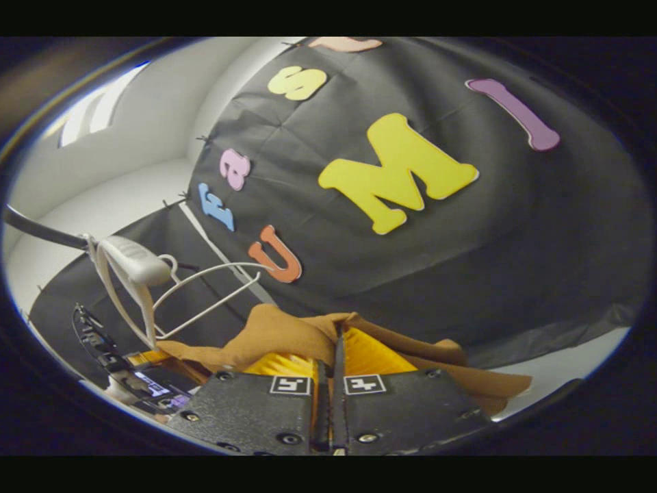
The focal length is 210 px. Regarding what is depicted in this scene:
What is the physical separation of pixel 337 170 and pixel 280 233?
0.333m

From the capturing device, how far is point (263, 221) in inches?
29.12

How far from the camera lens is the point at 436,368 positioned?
0.064 m

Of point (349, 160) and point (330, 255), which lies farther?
point (330, 255)

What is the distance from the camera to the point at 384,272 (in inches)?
24.56

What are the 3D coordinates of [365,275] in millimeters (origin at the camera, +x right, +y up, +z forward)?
(118, -105, 658)

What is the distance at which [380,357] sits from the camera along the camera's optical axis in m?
0.090

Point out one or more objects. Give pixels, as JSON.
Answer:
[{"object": "white hanger", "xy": [137, 264]}, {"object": "rail", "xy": [42, 233]}]

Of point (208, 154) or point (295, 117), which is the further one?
point (208, 154)

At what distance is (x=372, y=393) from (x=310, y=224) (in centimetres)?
62.4

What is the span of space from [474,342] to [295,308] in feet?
2.639

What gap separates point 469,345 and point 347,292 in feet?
1.961

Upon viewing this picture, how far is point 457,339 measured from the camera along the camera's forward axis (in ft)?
2.002

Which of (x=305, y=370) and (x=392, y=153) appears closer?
(x=305, y=370)

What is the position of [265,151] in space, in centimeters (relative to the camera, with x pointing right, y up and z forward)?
(-20.9, 36.6, 59.8)

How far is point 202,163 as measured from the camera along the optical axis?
2.473 feet

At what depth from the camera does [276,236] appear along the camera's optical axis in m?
0.729

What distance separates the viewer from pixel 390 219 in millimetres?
527
